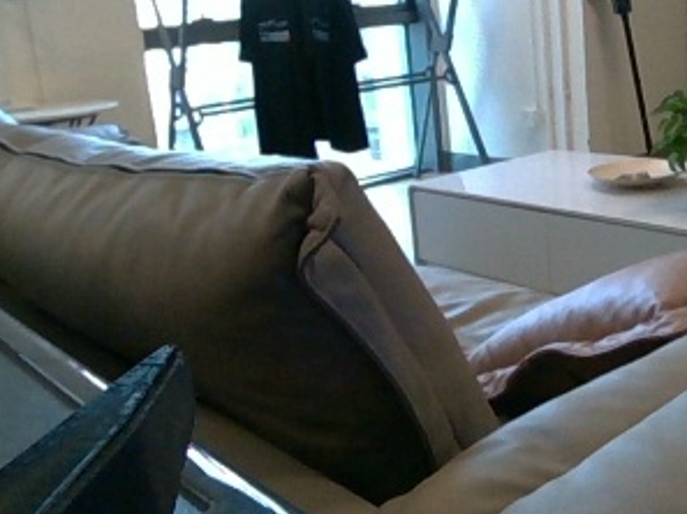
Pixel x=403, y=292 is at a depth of 689 millimeters.
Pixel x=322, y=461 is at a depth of 710 millimeters.
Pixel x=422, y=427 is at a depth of 675 millimeters.
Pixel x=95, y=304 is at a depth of 794 millimeters.
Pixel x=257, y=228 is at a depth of 635 millimeters.
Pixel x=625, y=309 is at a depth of 1010 millimeters.
